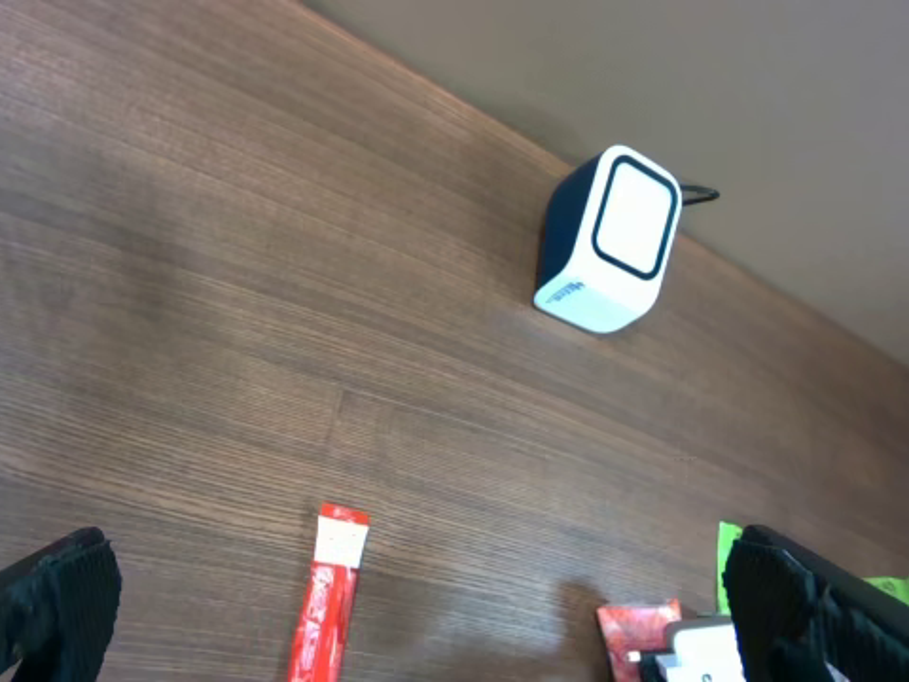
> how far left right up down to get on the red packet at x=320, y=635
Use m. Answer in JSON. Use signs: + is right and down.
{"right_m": -0.058, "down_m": 0.226}
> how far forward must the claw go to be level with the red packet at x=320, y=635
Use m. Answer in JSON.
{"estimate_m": 0.165}
